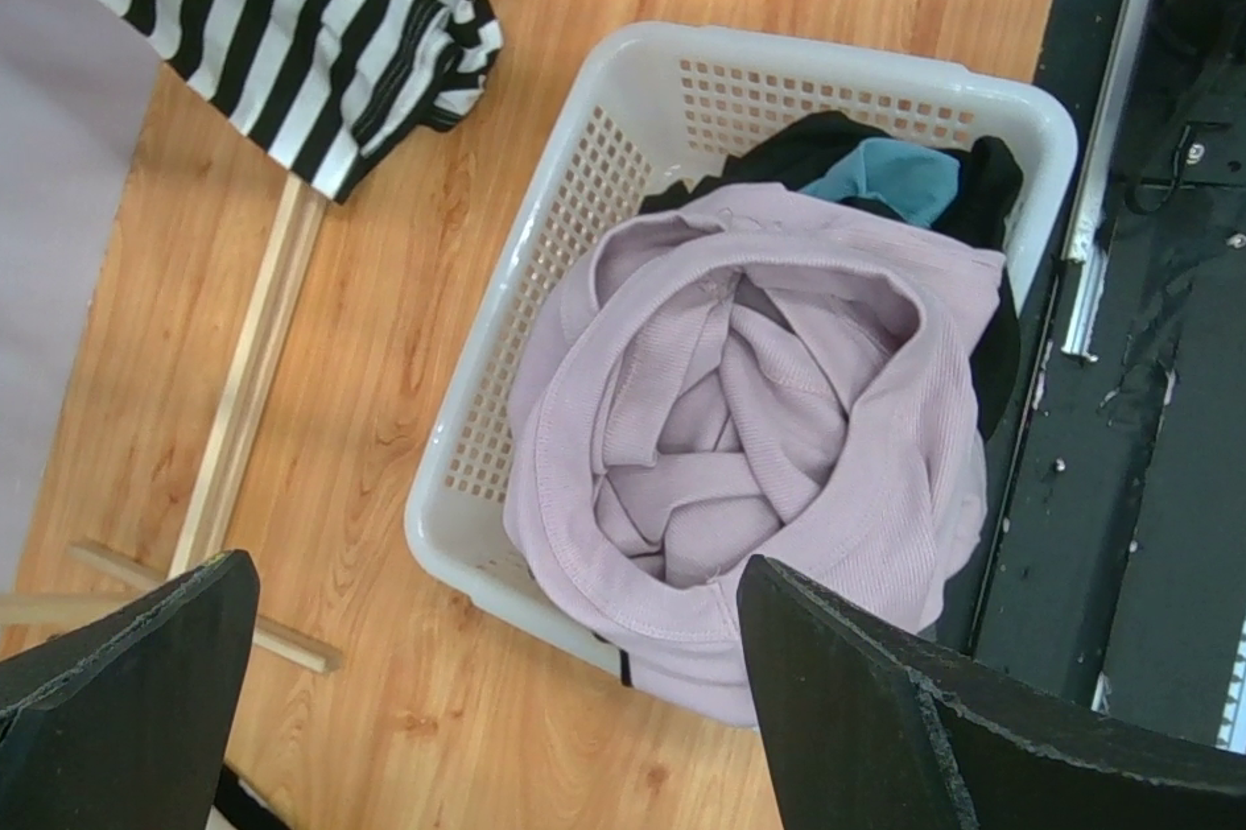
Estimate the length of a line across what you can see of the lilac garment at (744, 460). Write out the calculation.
Actual size ≈ 24.1 cm
Edge pixels: (671, 699), (824, 202)
Apparent size = √((824 - 671)² + (699 - 202)²) = 520 px
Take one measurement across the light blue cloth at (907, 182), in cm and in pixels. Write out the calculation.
Actual size ≈ 6.3 cm
Edge pixels: (836, 162), (954, 196)
Apparent size = √((954 - 836)² + (196 - 162)²) = 123 px
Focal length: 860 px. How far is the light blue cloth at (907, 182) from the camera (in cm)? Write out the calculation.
Distance = focal length · actual size / apparent size = 860 · 6.3 / 123 = 44.0 cm
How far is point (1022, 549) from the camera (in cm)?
48.4
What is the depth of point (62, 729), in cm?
8.3
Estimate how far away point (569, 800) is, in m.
0.561
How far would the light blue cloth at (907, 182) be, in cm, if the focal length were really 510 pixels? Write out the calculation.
Distance = focal length · actual size / apparent size = 510 · 6.3 / 123 = 26.1 cm
